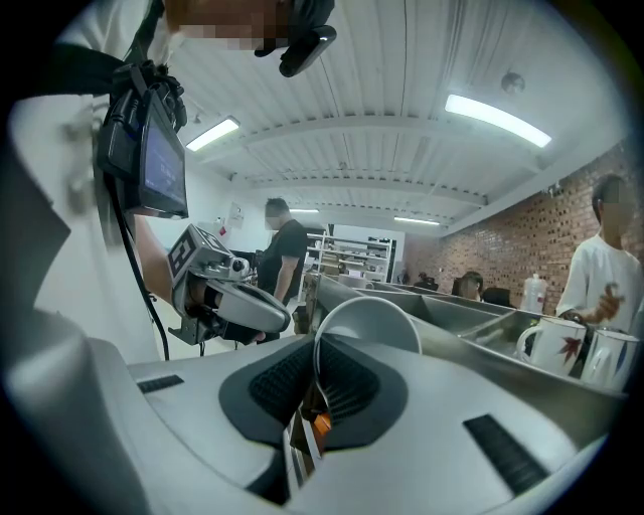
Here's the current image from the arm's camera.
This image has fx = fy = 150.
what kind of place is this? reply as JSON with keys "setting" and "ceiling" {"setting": "indoor workspace with a brick wall on one side", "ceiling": "white, with long strip lights"}
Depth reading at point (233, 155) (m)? 2.29 m.
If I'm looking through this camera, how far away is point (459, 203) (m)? 2.24 m.
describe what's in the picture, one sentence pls A fisheye view past a gripper with black ribbed fingertips holding the rim of a pale cup-like object, with a second gripper device on the left, mugs in a metal bin on the right, and people standing in the room behind.
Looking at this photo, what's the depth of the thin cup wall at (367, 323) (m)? 0.13 m.
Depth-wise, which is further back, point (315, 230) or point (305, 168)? Point (315, 230).
